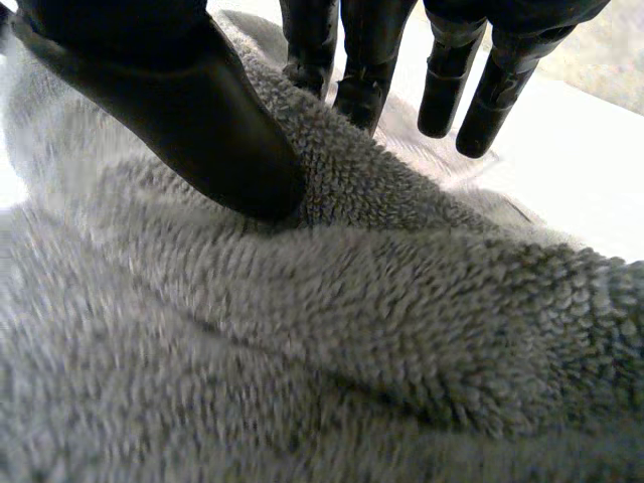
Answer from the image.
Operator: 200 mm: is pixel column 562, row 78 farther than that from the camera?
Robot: yep
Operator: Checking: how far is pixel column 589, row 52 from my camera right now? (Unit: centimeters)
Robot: 50.4 cm
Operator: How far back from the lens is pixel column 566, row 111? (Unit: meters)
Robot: 0.435 m
